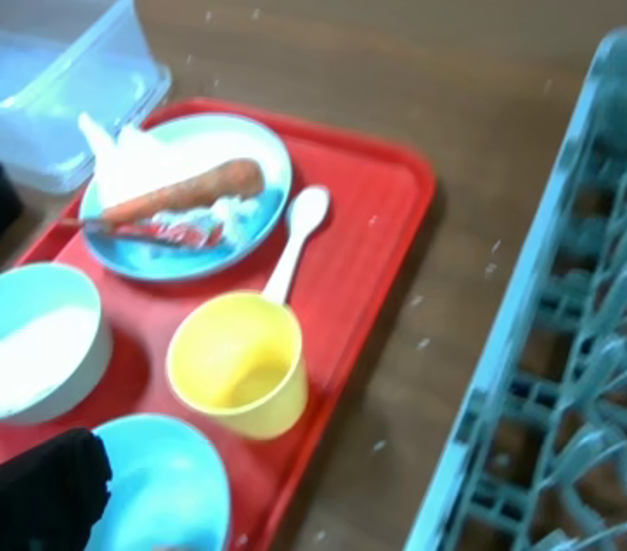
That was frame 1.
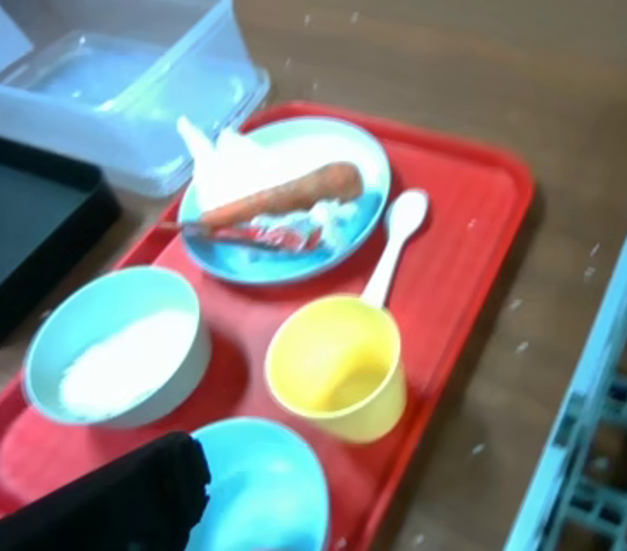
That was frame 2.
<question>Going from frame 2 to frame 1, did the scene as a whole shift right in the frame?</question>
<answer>no</answer>
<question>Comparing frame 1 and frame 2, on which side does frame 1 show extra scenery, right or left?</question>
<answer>right</answer>
